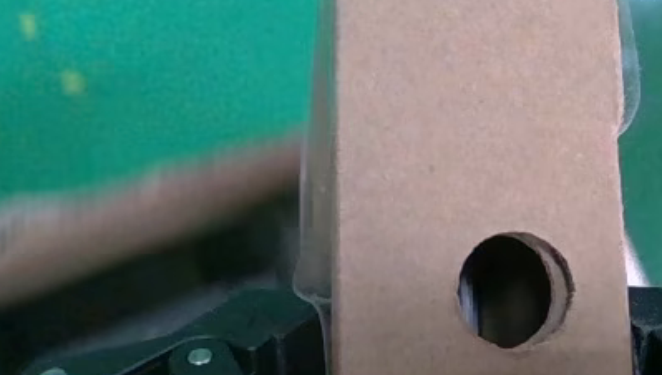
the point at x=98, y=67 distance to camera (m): 0.606
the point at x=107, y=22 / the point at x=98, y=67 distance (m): 0.038
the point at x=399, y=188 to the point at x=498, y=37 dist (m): 0.032
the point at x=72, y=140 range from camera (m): 0.595
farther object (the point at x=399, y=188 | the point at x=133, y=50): point at x=133, y=50
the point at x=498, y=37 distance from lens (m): 0.123
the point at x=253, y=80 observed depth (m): 0.622
